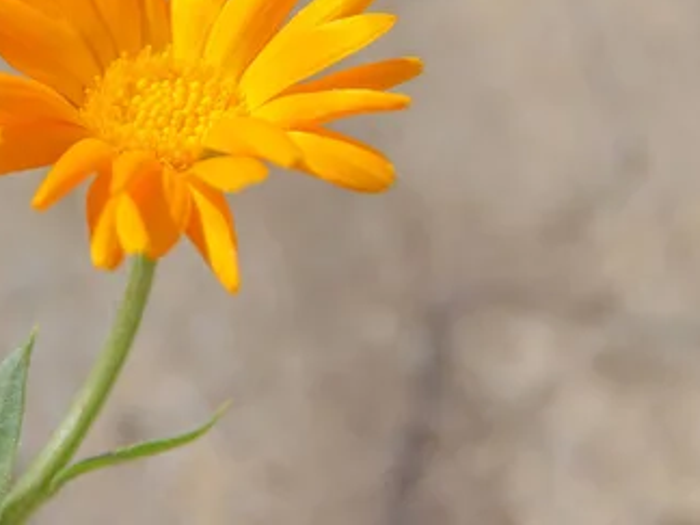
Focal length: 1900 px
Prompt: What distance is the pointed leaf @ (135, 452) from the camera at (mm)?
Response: 183 millimetres

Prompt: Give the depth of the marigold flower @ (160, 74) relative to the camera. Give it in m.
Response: 0.175 metres

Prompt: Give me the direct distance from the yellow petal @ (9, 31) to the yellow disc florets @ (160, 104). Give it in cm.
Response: 1.6 centimetres

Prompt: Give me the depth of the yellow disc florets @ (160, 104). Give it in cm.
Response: 17.1 centimetres

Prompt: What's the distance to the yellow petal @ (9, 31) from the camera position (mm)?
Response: 163 millimetres

